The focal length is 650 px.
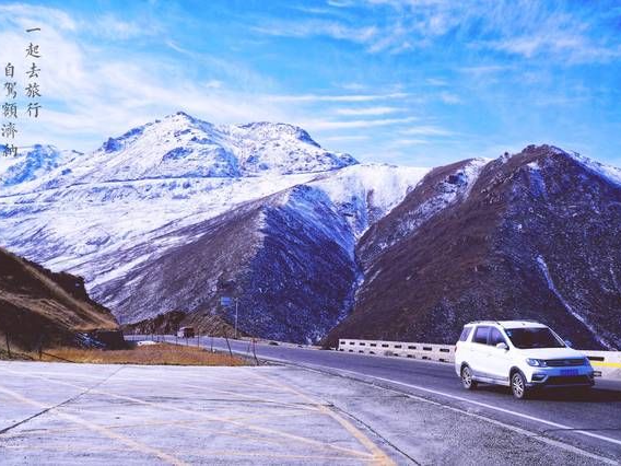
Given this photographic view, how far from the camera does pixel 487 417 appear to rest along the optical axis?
1199 centimetres

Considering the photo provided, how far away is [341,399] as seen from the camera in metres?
15.4

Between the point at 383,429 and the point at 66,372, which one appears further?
the point at 66,372

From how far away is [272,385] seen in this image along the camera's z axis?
1886 cm

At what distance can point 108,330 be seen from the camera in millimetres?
49836

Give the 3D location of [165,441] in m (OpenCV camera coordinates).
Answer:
(-2.02, 2.90, 9.05)

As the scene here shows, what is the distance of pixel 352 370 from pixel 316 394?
9.43 m

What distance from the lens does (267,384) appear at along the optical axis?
19.2 meters

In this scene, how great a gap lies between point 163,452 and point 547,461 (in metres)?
4.84

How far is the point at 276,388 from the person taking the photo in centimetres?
1780

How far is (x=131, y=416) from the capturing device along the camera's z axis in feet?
37.3

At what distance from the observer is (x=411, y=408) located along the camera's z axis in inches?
530

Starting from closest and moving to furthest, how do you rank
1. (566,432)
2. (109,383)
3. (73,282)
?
(566,432) < (109,383) < (73,282)

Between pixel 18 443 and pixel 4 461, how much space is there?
106cm

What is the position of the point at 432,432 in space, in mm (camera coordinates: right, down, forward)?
(1948, 3188, 10315)

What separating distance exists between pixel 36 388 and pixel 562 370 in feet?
39.0

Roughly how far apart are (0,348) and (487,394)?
21.9 m

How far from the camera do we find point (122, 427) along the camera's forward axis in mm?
10116

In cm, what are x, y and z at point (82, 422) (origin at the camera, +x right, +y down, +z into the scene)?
(-363, 302, 1036)

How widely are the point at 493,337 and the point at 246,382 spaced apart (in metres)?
7.62

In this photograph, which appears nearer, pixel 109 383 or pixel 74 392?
pixel 74 392

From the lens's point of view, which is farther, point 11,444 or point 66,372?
point 66,372

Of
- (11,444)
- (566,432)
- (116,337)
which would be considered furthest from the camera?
(116,337)
